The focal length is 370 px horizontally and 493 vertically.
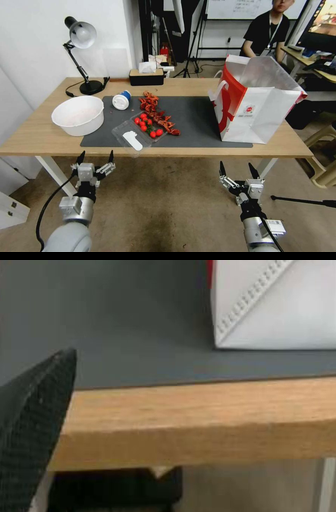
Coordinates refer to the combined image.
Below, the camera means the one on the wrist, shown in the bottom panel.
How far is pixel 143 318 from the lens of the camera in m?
0.34

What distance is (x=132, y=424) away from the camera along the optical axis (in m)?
0.23

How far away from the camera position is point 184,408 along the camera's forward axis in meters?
0.23

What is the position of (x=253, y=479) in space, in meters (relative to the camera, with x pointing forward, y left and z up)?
(1.454, -0.340, -0.274)

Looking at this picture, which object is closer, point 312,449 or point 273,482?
point 312,449

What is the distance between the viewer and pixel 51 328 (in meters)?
0.34

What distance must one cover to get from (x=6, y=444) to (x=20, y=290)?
1.259 ft

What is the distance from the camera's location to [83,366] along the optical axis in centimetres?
28.2

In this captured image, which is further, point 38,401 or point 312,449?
point 312,449

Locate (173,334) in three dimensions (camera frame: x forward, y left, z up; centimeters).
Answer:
(31.6, -0.5, 3.3)

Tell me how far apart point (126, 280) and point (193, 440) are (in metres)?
0.25

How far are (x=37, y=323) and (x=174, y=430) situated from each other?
19.1cm

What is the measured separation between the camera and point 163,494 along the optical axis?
1.35m

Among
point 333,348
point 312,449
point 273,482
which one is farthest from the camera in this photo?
point 273,482

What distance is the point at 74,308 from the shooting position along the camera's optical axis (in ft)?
1.22

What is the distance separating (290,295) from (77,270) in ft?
1.00

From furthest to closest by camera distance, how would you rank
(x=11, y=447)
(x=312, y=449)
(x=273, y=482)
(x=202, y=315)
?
(x=273, y=482) > (x=202, y=315) > (x=312, y=449) > (x=11, y=447)

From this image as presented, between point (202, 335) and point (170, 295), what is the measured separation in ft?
0.30

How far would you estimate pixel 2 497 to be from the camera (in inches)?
3.09

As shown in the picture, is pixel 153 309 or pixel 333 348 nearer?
pixel 333 348

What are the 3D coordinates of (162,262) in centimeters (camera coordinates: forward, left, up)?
(48.8, 0.6, 12.4)

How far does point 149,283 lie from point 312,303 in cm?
21.0

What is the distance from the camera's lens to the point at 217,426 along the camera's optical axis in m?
0.22
